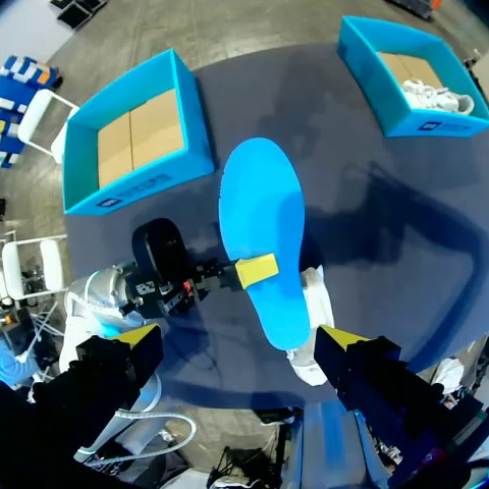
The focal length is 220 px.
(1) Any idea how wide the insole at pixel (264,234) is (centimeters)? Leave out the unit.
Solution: 8.0
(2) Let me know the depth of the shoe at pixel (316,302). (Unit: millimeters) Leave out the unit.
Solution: 372
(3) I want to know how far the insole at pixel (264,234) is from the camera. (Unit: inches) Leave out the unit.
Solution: 8.4
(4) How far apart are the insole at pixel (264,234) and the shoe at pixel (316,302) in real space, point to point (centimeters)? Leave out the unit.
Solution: 22.6
